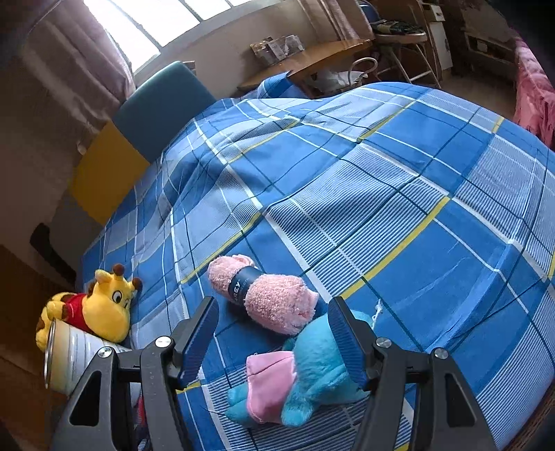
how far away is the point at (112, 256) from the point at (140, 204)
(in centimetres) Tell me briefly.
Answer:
The distance of the point at (140, 204) from the point at (112, 256) is about 20.1 cm.
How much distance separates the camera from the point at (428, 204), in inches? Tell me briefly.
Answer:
The point at (428, 204) appears at a camera distance of 6.8 in.
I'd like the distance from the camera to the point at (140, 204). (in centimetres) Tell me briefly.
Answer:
Looking through the camera, the point at (140, 204) is about 60.4 cm away.
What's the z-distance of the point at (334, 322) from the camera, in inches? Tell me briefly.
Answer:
The estimated depth of the point at (334, 322) from the camera is 4.1 in.
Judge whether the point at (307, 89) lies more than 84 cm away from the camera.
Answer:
no
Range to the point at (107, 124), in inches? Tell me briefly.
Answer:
In this image, the depth of the point at (107, 124) is roughly 22.7 in.
